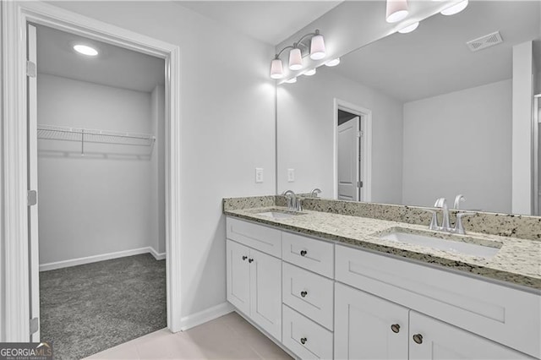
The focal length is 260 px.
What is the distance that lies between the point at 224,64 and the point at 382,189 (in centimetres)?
157

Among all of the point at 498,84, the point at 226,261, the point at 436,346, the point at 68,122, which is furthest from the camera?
the point at 68,122

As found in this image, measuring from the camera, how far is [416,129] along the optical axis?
1552mm

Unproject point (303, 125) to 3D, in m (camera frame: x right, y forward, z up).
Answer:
(0.30, 2.34, 0.49)

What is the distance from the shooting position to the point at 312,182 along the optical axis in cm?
226

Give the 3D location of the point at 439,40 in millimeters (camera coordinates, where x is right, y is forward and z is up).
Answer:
(926, 1441, 764)

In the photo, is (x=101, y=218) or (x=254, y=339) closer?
(x=254, y=339)

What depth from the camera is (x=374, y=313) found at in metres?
1.10

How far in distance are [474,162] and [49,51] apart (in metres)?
3.58

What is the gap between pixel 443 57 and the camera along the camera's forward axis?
1.43 m

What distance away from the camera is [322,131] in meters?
2.20

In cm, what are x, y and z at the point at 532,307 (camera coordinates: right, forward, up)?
(73, 74, -36)

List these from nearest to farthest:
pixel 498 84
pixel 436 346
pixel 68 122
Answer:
1. pixel 436 346
2. pixel 498 84
3. pixel 68 122

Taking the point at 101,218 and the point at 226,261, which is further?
the point at 101,218

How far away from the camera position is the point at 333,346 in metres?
1.28

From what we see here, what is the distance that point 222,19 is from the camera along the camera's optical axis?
6.82 feet

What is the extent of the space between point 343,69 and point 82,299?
300cm

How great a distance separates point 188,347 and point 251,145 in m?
1.57

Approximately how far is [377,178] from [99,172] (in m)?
3.43

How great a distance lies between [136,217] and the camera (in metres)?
3.74

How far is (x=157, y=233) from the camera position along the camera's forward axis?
359 centimetres

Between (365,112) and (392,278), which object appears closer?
(392,278)

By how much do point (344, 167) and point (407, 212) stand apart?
58 cm
